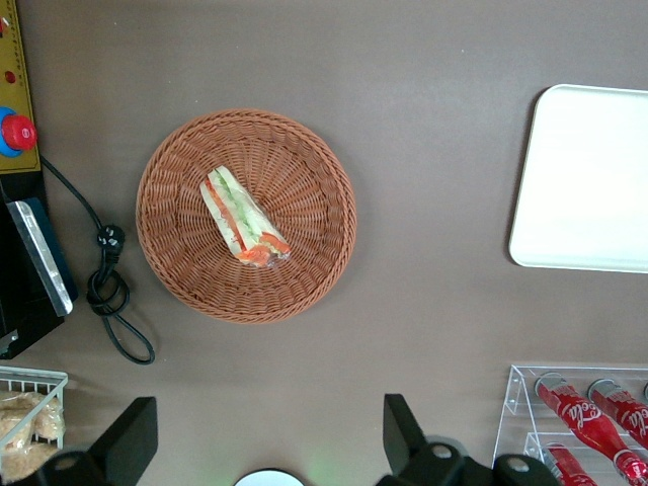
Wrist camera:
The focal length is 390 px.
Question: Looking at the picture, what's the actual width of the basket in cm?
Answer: 29.0

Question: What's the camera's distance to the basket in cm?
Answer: 56.7

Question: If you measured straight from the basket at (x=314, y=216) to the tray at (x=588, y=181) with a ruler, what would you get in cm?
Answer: 41.3

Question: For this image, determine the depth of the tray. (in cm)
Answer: 58.3

